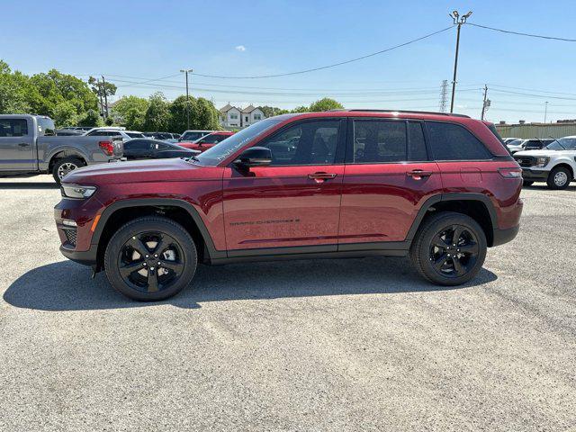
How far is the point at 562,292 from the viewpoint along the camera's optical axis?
4.39 m

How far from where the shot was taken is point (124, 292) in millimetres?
3859

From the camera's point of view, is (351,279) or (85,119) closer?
(351,279)

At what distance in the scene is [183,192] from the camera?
3.83 m

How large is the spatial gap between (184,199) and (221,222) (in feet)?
1.29

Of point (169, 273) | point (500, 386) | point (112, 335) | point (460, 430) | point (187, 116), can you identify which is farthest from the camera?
point (187, 116)

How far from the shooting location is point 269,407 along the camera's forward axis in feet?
8.15

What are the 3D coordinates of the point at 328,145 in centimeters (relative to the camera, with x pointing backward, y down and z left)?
(-420, -70, -40)

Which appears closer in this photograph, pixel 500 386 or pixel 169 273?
pixel 500 386

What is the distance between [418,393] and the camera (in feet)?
8.66

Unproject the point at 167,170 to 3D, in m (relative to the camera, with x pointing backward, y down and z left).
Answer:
(-3.91, -0.42, 1.11)

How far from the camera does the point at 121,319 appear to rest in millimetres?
3576

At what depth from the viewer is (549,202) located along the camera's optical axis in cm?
1070

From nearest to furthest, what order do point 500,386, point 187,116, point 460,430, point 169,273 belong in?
point 460,430 < point 500,386 < point 169,273 < point 187,116

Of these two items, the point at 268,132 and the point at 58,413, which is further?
the point at 268,132

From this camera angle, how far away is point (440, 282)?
175 inches

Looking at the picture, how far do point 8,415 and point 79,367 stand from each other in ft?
1.71

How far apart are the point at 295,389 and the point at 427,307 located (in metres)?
1.81

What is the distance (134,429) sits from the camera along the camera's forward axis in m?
2.28

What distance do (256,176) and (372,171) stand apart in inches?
45.3

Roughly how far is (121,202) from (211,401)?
202 centimetres

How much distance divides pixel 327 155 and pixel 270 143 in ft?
1.86

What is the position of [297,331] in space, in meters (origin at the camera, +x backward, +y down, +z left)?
(-3.41, 0.93, -0.08)
